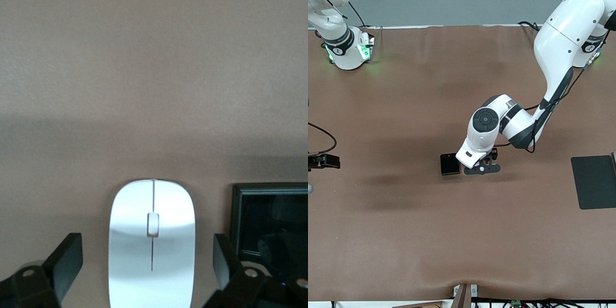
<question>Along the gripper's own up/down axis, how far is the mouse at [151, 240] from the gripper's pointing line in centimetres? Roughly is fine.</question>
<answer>up by 1</answer>
